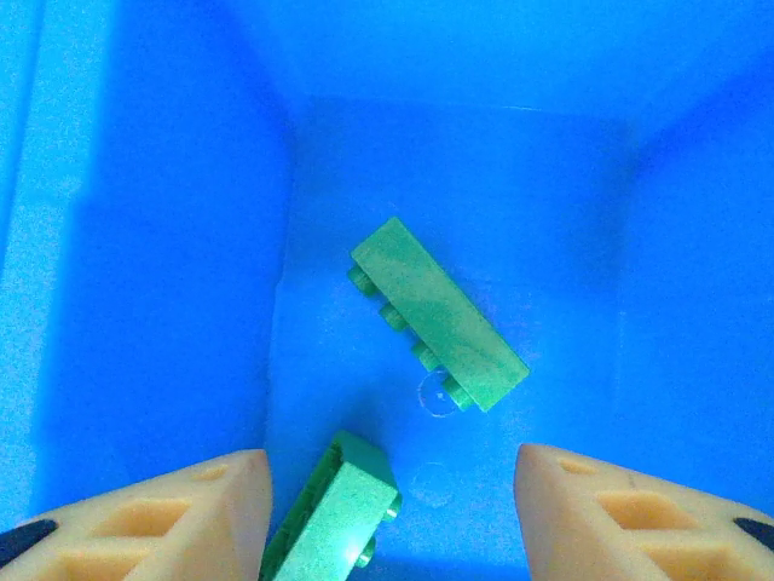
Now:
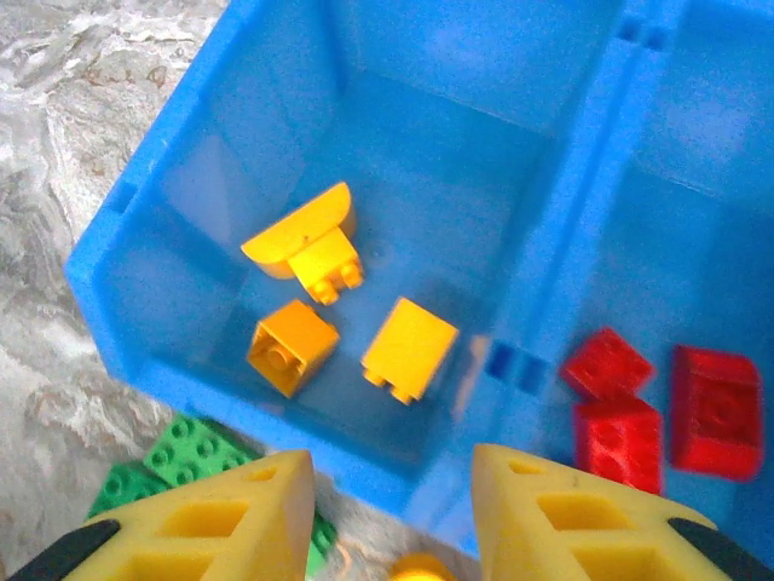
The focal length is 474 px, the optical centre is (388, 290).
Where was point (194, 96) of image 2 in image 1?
out of view
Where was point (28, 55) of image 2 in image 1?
out of view
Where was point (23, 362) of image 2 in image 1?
out of view
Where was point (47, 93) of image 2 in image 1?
out of view
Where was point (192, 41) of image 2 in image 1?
out of view
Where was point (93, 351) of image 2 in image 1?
out of view
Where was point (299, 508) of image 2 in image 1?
on the gripper
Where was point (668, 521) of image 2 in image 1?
on the gripper
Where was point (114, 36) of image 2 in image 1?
out of view
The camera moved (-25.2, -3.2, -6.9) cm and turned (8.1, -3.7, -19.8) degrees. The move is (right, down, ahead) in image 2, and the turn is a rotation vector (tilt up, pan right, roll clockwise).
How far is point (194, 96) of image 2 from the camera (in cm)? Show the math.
Same point in image 1: out of view, so can't triangulate
Depth by eye ≈ 17.9 cm
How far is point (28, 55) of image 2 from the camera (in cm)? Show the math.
Same point in image 1: out of view, so can't triangulate
Depth by eye ≈ 31.8 cm
